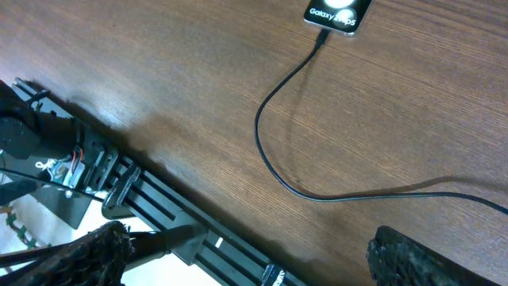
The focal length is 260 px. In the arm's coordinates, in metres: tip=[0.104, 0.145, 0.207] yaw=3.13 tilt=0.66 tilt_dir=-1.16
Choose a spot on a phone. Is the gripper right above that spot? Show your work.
Phone: at (336, 14)
Going straight down, the gripper lands at: (308, 202)
Offset right in the picture ≈ 0.041 m
Offset up in the picture ≈ 0.230 m
Picture right, in the arm's axes = (cos(yaw), sin(yaw)) = (cos(3.13), sin(3.13)) = (-1.000, 0.012)
Picture up, in the arm's axes = (-sin(yaw), cos(yaw)) = (-0.012, -1.000)
Move = offset right * picture right + offset up * picture up = 0.041 * (-1.000, 0.012) + 0.230 * (-0.012, -1.000) = (-0.044, -0.230) m
Goal = tip + move = (0.104, 0.145) + (-0.044, -0.230) = (0.060, -0.085) m
Distance to move = sqrt((-0.044)^2 + (-0.230)^2) = 0.234 m
Lined up (within 0.02 m)? 0.234 >= 0.02, so no
